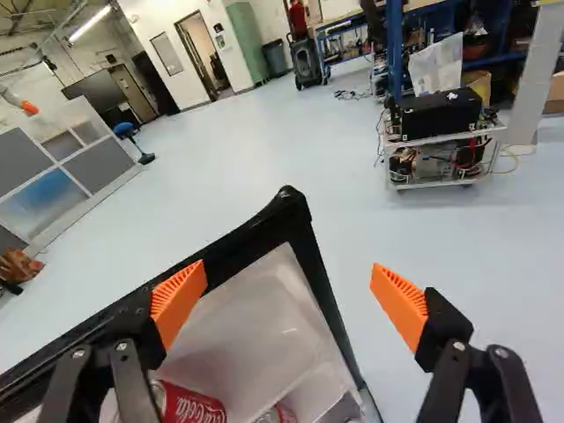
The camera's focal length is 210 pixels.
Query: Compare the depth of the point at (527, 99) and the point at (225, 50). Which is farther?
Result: the point at (225, 50)
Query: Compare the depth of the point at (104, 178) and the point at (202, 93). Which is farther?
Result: the point at (202, 93)
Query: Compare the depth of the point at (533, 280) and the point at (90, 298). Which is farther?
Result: the point at (90, 298)
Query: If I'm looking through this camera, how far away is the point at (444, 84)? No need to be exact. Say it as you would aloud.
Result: one hundred nine centimetres
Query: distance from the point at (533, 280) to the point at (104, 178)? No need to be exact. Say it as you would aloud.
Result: four hundred thirty-eight centimetres
